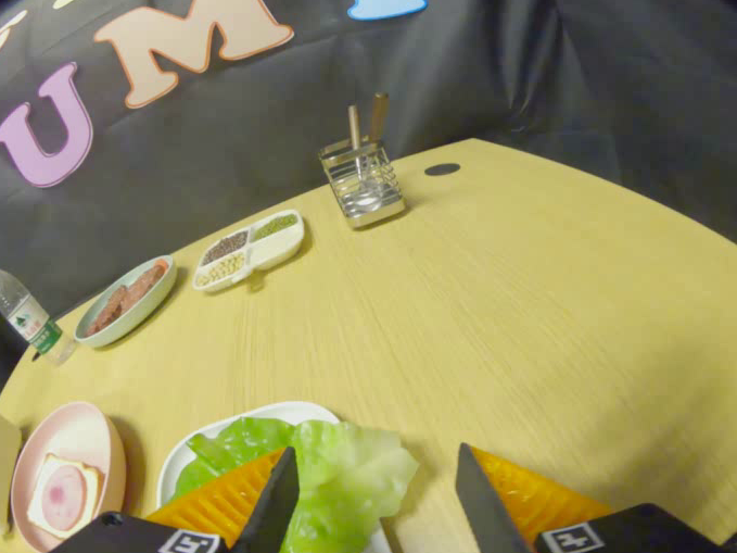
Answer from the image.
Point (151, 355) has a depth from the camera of 33.9 centimeters.
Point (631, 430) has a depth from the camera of 12.0 centimeters.
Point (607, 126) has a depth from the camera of 65.2 centimeters.
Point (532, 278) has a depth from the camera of 24.9 centimeters.
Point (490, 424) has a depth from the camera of 15.7 centimeters.
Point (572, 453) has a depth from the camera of 12.4 centimeters.
